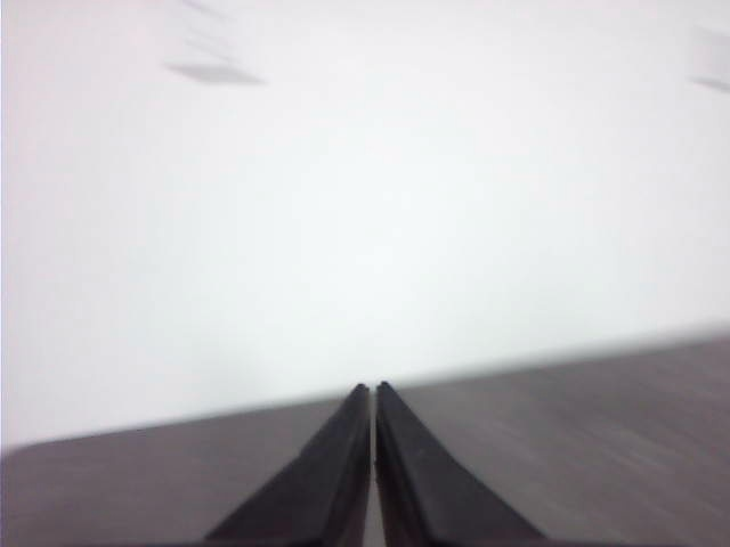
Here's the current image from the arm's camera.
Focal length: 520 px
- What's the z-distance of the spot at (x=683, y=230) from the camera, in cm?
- roughly 94.4 centimeters
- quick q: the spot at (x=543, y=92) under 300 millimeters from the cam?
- no
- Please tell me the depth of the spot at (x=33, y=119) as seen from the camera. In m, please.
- roughly 0.582 meters
